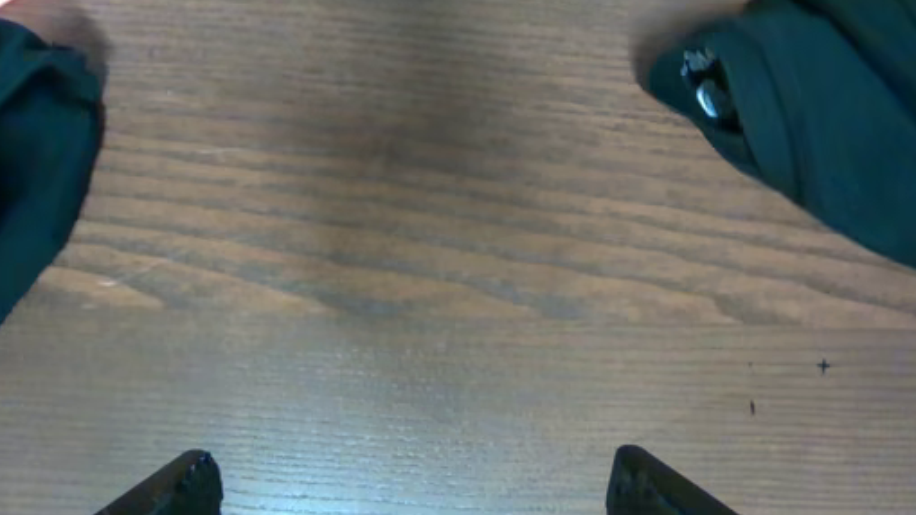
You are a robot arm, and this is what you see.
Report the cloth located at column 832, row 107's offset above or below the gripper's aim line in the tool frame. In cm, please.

It's 2.5 cm up.

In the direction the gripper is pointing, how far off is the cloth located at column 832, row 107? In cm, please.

18.8 cm or so.

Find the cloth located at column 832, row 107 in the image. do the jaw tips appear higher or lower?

The jaw tips are lower in the image.

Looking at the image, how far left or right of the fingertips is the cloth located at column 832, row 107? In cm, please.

Roughly 18.8 cm to the right.

